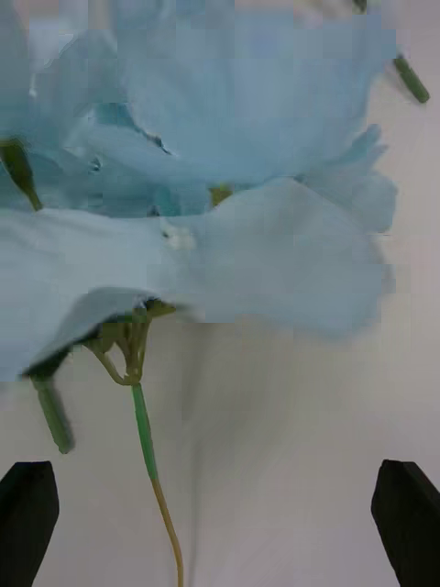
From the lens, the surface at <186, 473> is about 7.3 in away.
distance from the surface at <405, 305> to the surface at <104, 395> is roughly 7.0 in
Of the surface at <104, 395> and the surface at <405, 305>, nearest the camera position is the surface at <104, 395>.
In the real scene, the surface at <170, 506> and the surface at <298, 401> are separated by 3.4 in, point to point.
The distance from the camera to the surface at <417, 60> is 8.4 in.
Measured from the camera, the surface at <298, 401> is 7.8 in away.
